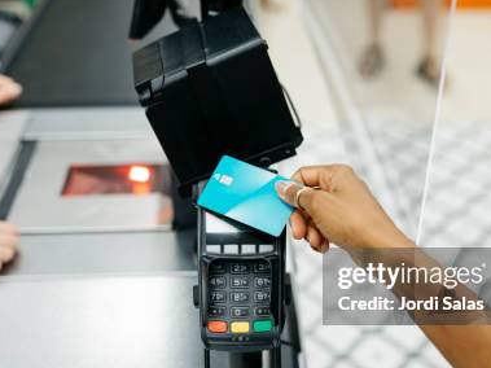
Input: How long is the blue credit card at x=246, y=196 in reality?
Output: 81 mm
